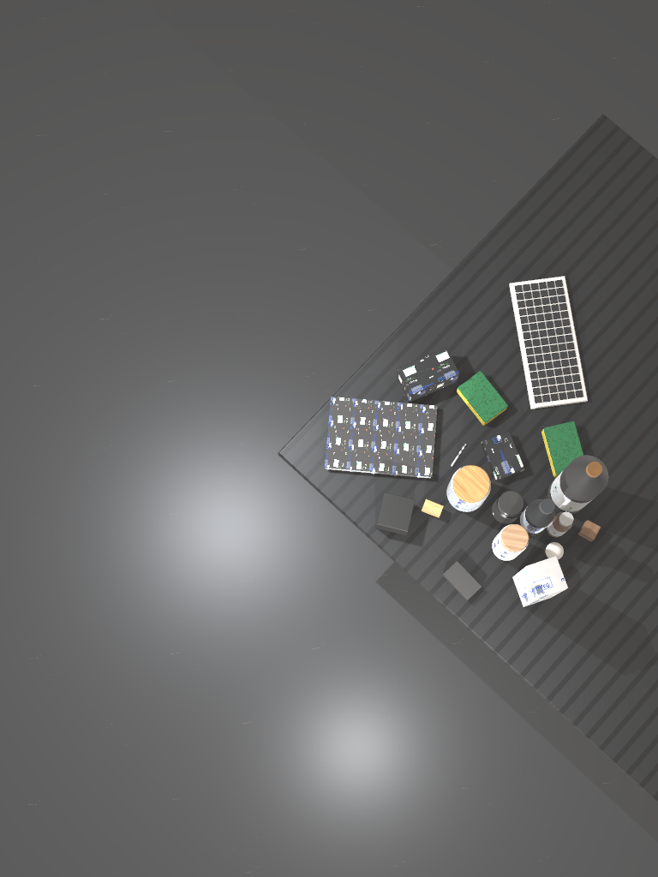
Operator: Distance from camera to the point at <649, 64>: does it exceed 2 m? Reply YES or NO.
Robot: YES
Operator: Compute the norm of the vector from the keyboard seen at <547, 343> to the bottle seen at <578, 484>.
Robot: Around 0.44 m, point to point.
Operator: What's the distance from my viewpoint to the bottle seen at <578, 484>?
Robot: Around 2.71 m.
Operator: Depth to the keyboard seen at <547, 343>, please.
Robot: Looks like 3.02 m.
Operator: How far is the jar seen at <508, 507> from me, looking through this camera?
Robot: I'd say 2.85 m.
